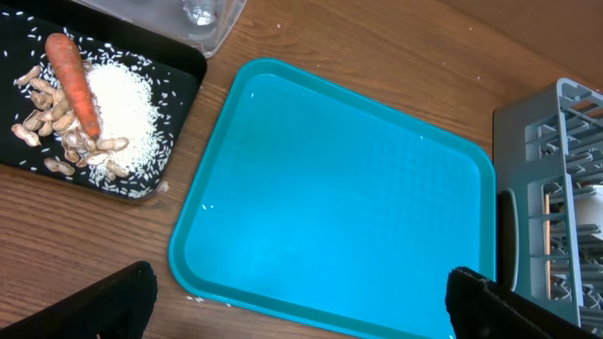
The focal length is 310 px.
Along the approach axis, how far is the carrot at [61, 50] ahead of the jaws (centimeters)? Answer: 26.6 centimeters.
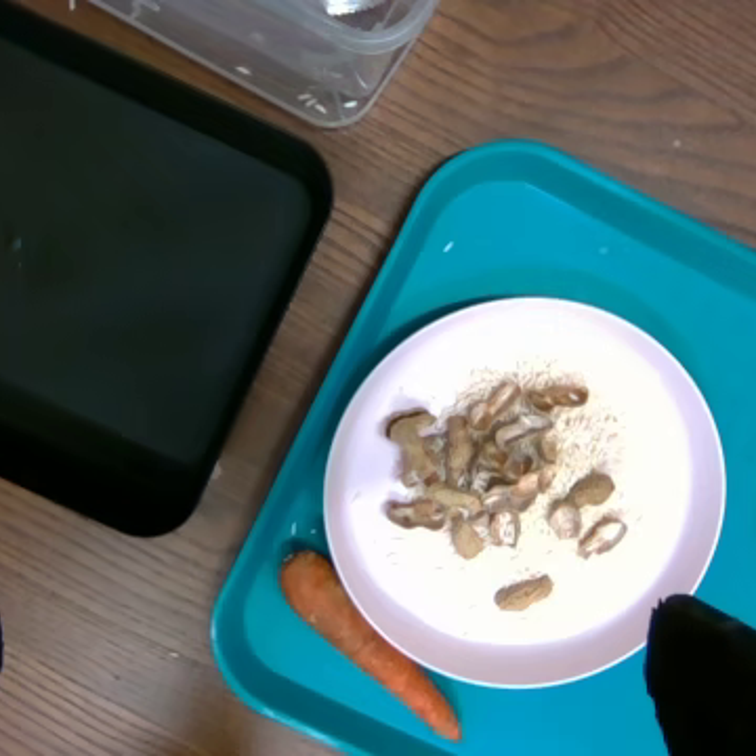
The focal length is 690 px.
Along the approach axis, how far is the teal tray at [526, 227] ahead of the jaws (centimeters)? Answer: 24.8 centimeters.
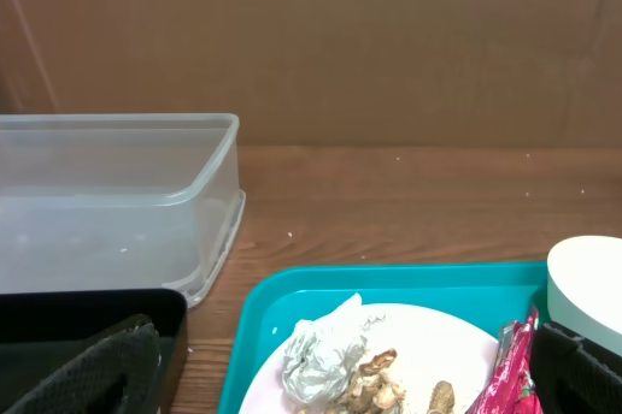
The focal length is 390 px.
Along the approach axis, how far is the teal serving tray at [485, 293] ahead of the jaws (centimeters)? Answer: 19.5 centimeters.
